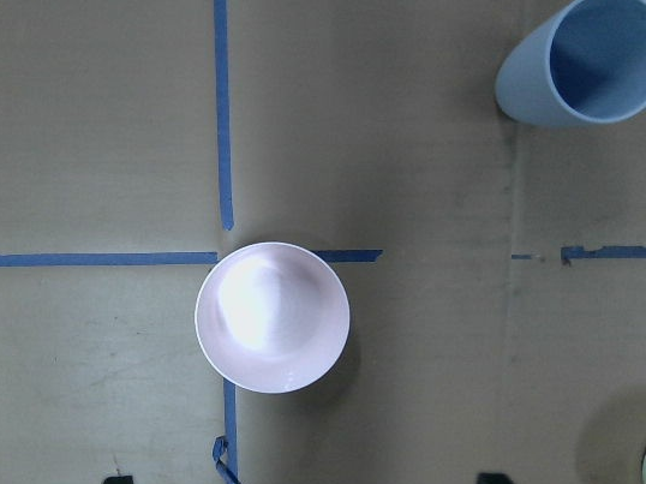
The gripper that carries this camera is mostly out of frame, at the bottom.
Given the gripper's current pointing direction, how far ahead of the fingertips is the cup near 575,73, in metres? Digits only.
0.274
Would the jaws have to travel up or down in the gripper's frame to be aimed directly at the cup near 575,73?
up
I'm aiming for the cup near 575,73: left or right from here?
right
